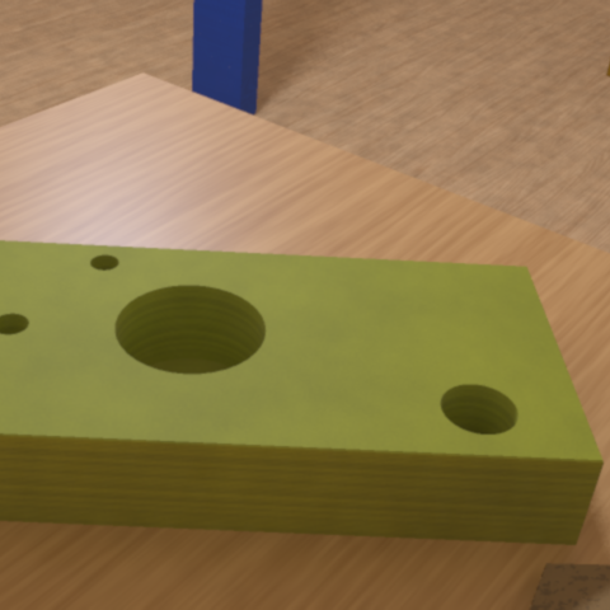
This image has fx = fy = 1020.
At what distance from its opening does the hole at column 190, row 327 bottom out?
0.03 m.
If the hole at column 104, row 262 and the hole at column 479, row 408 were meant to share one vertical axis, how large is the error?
0.14 m.
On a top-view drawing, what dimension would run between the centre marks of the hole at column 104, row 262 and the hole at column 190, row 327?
0.05 m.
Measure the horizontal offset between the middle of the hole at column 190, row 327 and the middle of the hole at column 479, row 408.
0.10 m.
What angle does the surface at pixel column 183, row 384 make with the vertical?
90°.
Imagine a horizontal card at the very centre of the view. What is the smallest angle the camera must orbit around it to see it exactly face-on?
56°.
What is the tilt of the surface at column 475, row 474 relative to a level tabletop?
90°.
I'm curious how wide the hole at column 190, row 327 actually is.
0.05 m.
